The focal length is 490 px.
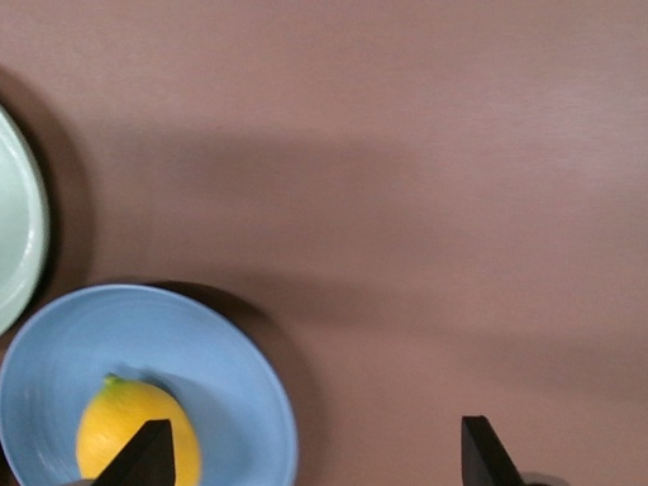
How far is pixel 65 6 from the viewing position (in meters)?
0.296

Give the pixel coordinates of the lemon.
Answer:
[113, 423]

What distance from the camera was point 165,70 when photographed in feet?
0.965

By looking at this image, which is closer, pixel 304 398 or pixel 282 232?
pixel 282 232

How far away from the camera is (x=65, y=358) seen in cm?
33.3

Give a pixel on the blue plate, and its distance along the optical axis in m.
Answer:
(196,357), 0.320 m

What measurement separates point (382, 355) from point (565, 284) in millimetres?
118

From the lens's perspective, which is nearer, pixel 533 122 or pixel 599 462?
pixel 533 122

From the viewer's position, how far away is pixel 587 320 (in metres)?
0.282

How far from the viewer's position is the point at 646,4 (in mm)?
244

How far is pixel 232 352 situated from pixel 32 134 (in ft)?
0.611

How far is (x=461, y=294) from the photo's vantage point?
11.47 inches

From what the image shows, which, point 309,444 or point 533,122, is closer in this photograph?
point 533,122

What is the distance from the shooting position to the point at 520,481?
0.112 meters

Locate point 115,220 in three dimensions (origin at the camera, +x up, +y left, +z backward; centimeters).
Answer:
(1.4, 13.2, -31.9)

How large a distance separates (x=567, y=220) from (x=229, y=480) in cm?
27.5

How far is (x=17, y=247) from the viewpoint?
0.320m

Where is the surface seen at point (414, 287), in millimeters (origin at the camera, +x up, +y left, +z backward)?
(-27, -55, -296)

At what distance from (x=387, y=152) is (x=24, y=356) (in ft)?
0.875
